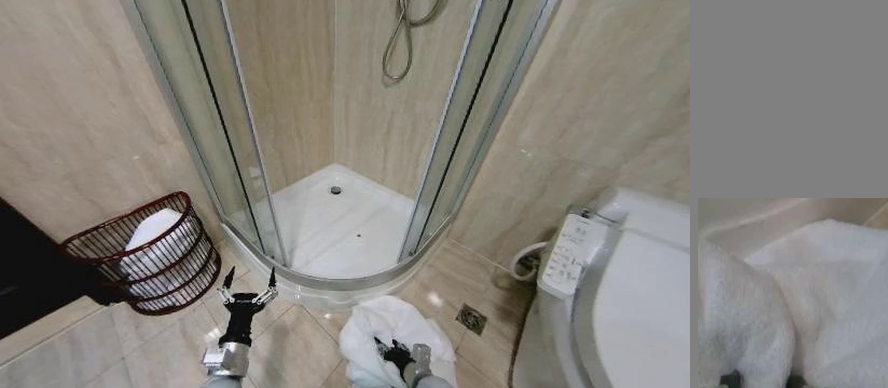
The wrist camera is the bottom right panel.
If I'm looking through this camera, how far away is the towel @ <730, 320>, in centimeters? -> 20.0 centimeters
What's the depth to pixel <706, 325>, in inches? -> 7.9 inches
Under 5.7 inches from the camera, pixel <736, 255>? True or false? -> False
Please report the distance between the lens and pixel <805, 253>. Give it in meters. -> 0.309 meters
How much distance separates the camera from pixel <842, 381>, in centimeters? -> 20.3 centimeters
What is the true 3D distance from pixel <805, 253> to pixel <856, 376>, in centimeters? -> 13.8 centimeters
